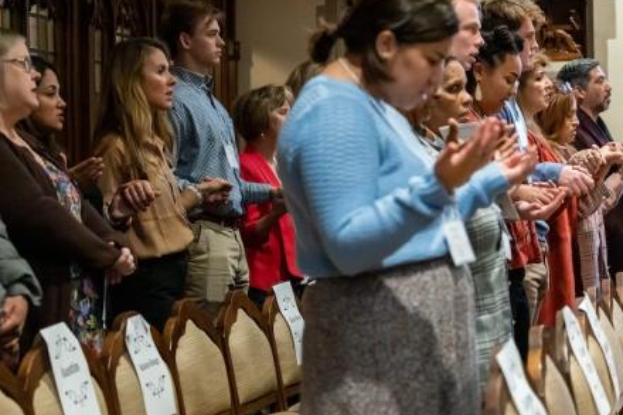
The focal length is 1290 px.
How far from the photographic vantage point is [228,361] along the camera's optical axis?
337 centimetres

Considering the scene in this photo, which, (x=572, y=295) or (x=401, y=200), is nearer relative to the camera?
(x=401, y=200)

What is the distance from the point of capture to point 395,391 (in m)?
1.91

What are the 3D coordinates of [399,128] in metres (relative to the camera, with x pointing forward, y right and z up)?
(2.01, 0.14, 0.12)

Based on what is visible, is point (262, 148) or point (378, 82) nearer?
point (378, 82)

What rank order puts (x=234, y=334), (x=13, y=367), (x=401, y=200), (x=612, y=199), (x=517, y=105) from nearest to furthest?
(x=401, y=200) → (x=13, y=367) → (x=234, y=334) → (x=517, y=105) → (x=612, y=199)

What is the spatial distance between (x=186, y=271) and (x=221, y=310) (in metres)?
0.50

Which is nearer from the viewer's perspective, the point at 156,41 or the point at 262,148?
the point at 156,41

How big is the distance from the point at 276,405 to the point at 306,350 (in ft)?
6.19

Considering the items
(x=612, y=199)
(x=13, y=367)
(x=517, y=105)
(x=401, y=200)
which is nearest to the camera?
(x=401, y=200)

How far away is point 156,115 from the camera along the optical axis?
394cm

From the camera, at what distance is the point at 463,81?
3012 mm

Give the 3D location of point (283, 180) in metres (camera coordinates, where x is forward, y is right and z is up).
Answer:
(1.96, -0.04, 0.04)

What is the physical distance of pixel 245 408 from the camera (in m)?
3.48

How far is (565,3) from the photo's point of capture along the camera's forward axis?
27.6 ft

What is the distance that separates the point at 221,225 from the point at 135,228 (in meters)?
0.46

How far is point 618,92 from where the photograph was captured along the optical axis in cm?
823

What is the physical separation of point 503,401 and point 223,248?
2.36 m

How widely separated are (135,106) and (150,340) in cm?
105

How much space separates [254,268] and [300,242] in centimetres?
268

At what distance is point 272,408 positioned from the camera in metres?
4.00

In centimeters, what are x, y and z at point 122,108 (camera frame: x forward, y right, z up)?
(381, -56, 29)

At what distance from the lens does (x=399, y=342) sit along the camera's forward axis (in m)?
1.91
